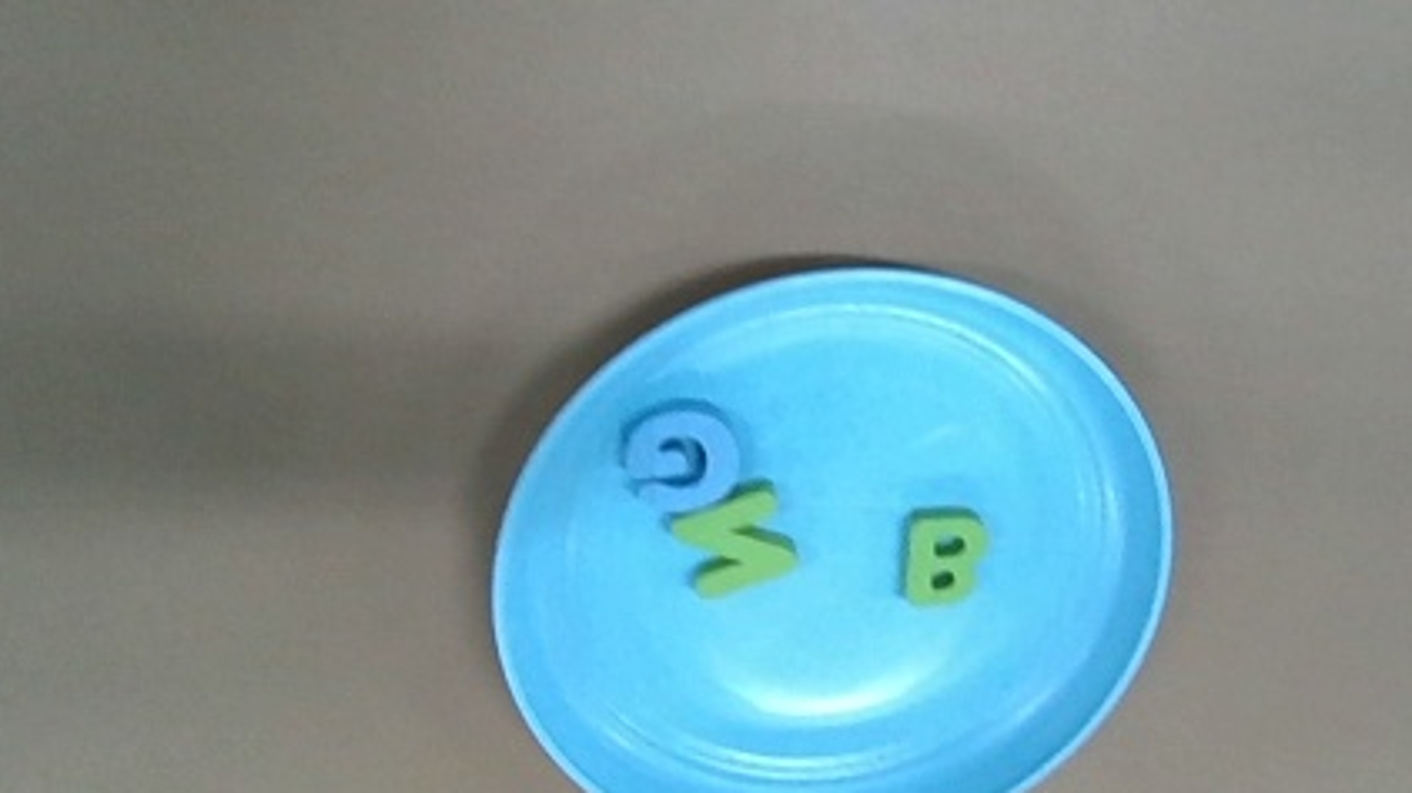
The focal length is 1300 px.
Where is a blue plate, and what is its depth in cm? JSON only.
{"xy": [831, 560], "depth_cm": 39.3}
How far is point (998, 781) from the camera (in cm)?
42.1
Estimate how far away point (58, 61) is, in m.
0.298
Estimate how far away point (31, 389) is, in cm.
32.7
